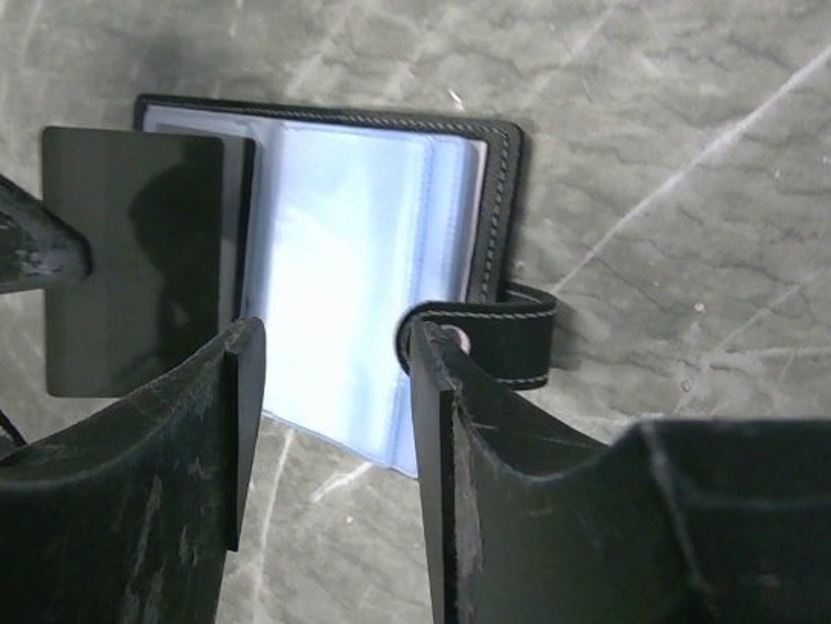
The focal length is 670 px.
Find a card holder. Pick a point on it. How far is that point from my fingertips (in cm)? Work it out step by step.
Where the fingertips would meet: pixel (336, 335), depth ≈ 14.9 cm
Card holder: pixel (410, 223), depth ≈ 18.2 cm
Forward = object depth - fingertip depth = 18.2 - 14.9 = 3.3 cm
Right of the fingertips ≈ 1.9 cm
Down from the fingertips ≈ -2.6 cm
Distance = √(forward² + right² + down²) = √(3.3² + 1.9² + (-2.6)²) = 4.6 cm
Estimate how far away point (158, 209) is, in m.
0.209
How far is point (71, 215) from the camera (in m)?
0.203
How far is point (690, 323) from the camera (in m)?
0.152
